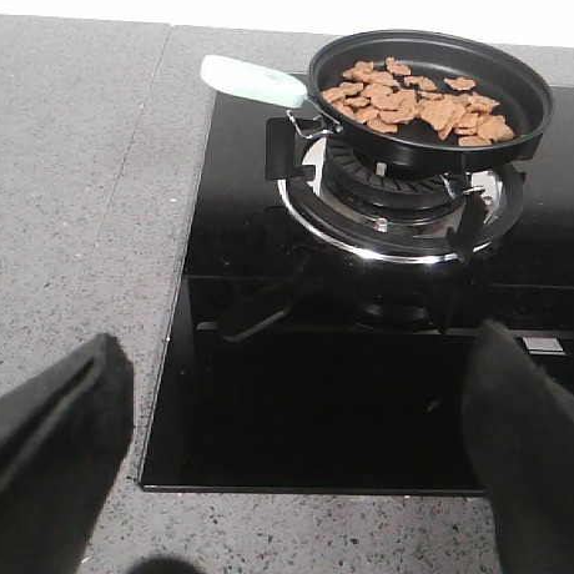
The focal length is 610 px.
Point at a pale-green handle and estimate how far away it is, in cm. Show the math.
Pixel: (236, 77)
Edge pixels: (201, 69), (306, 95)
Span in the image = √((306 - 201)² + (95 - 69)²) = 108 px
Actual span ≈ 6.3 cm
Depth = focal length × actual span / span in the image = 610 × 6.3 / 108 = 35.6 cm
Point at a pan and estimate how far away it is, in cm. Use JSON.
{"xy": [436, 56], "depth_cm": 47.7}
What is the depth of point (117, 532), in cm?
27.6
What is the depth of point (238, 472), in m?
0.30
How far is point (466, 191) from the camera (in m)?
0.37
